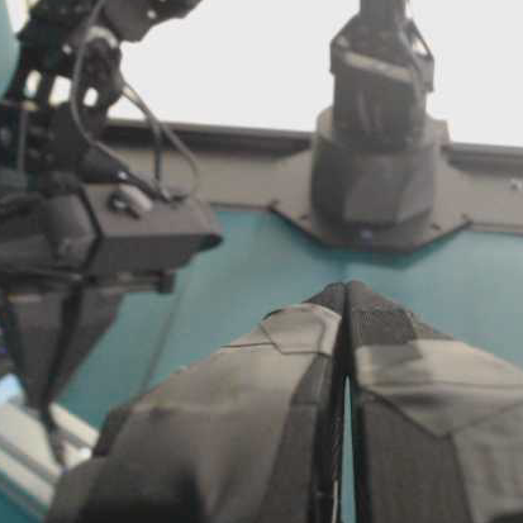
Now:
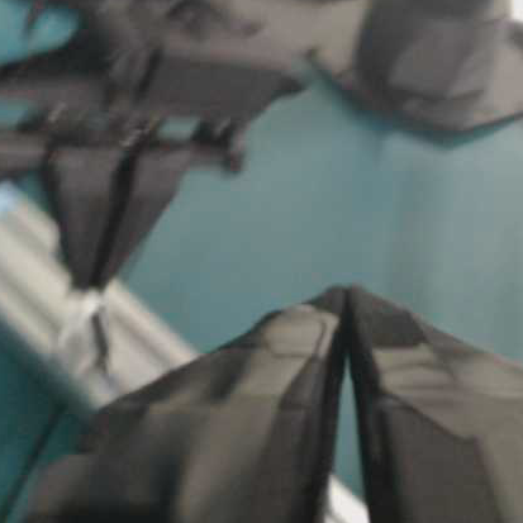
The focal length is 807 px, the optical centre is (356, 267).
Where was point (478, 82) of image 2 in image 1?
[423, 204]
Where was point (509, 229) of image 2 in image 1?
[471, 327]
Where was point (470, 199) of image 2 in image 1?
[432, 306]
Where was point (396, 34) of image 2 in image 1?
[342, 176]
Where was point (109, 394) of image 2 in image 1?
out of view
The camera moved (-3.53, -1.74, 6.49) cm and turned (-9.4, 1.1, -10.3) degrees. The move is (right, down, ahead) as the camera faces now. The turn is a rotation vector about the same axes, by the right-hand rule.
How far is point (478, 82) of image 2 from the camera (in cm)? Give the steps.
Match in image 1: (423, 204)
Lens distortion: small
Without the rotation = (423, 204) rotated by (9.4, -1.1, 10.3) degrees = (431, 81)
Disparity in x = 431 - 478 = -47 px
Pixels from centre = 431 - 356 = 75 px
Depth = (focal length * move right - pixels from centre * move ahead) / disparity = (807 * (-3.53) - 75 * 6.49) / (-47) = (-2848.71 - 486.75) / (-47) = -3335.46 / (-47) = 71.0 cm
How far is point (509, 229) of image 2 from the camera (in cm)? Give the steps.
Match in image 1: (471, 327)
Lens distortion: small
Without the rotation = (471, 327) rotated by (9.4, -1.1, 10.3) degrees = (455, 213)
Disparity in x = 455 - 509 = -54 px
Pixels from centre = 455 - 356 = 99 px
Depth = (focal length * move right - pixels from centre * move ahead) / disparity = (807 * (-3.53) - 99 * 6.49) / (-54) = (-2848.71 - 642.51) / (-54) = -3491.22 / (-54) = 64.7 cm
